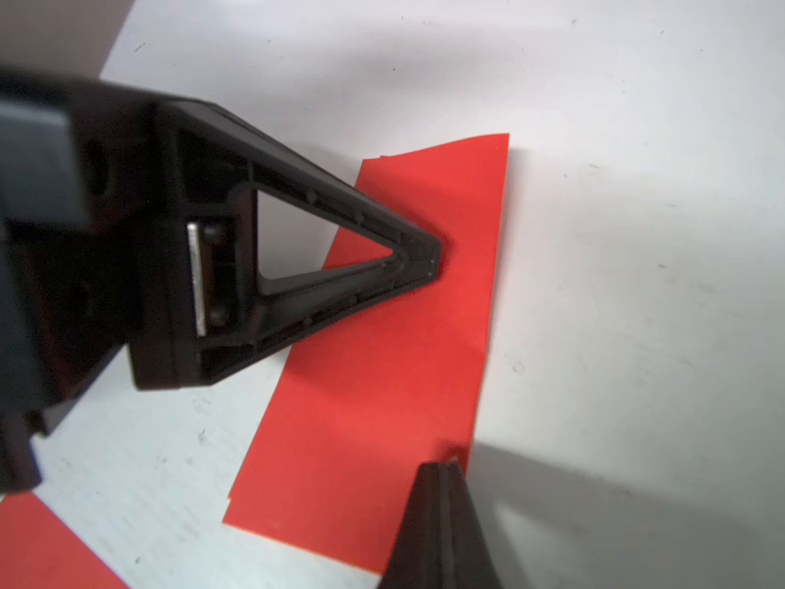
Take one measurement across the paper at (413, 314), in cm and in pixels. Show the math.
Physical size ≈ 15.6 cm
Endpoints: (318, 553), (485, 136)
Apparent size = √((485 − 318)² + (553 − 136)²) = 449 px
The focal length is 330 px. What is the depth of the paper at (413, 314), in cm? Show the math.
Distance from the camera = focal length × physical size ÷ apparent size = 330 × 15.6 ÷ 449 = 11.5 cm
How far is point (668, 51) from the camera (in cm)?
16.3
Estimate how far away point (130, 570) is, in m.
0.101
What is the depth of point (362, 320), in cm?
12.2
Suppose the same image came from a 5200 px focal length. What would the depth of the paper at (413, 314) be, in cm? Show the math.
Distance from the camera = focal length × physical size ÷ apparent size = 5200 × 15.6 ÷ 449 = 180.7 cm
